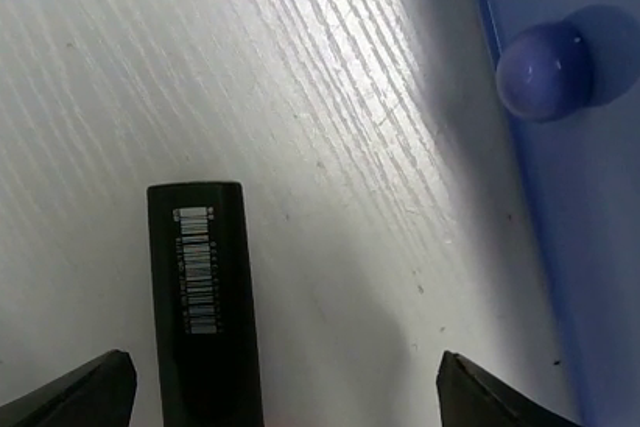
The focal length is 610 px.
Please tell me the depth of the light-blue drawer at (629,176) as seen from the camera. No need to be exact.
0.11 m
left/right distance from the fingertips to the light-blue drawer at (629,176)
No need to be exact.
right by 0.07 m
